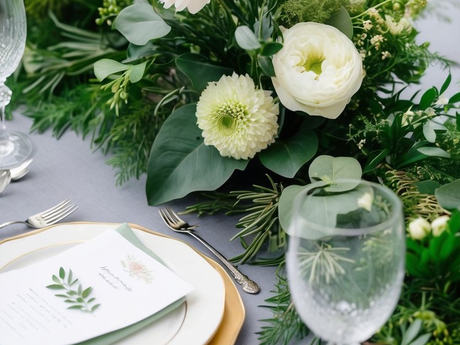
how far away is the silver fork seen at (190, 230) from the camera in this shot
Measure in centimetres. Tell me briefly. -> From the viewpoint of this photo, the silver fork seen at (190, 230) is 139 cm away.
